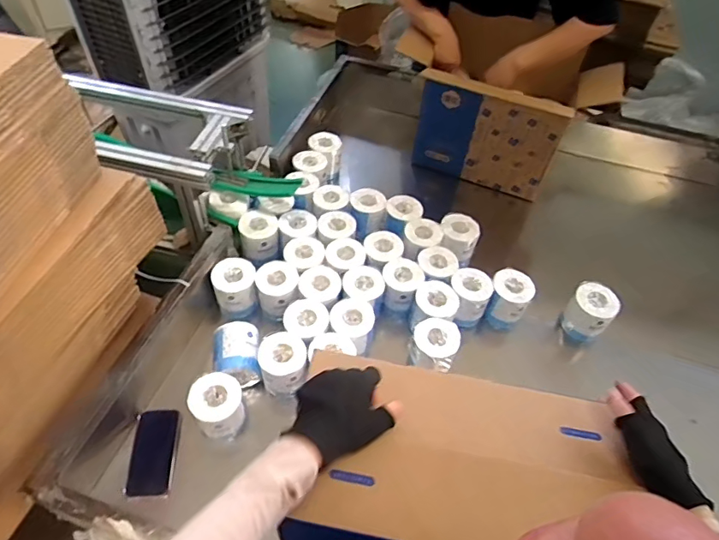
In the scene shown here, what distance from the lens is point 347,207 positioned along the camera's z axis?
4.129 ft

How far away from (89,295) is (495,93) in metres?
1.074

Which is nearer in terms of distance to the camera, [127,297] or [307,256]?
[127,297]

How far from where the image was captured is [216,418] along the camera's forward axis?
2.910ft

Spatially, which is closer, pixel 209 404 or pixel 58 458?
pixel 58 458

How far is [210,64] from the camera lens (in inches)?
75.60

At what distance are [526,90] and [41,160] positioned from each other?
1.188 metres

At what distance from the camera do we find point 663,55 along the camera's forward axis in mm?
1823

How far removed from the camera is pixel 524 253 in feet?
5.363

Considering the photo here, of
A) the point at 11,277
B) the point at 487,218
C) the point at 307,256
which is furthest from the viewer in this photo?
the point at 487,218

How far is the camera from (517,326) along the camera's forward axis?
1.161 metres

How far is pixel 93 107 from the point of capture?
1.886 meters

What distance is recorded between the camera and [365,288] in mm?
1086

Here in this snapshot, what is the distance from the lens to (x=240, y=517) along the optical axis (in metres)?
0.416

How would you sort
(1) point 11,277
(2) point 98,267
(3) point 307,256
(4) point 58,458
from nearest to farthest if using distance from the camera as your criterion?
(1) point 11,277
(4) point 58,458
(2) point 98,267
(3) point 307,256

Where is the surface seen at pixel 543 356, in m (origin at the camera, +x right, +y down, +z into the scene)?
(0.441, 0.207, 1.162)

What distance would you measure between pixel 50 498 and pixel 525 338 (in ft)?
3.234

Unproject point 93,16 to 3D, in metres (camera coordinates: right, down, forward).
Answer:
(-0.907, -0.863, 1.651)

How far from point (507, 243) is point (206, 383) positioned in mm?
1120

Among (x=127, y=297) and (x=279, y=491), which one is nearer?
(x=279, y=491)

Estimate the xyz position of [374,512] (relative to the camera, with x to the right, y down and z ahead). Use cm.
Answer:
(1.8, 28.7, 57.3)

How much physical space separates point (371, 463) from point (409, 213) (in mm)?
771

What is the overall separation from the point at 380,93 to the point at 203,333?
106.0cm
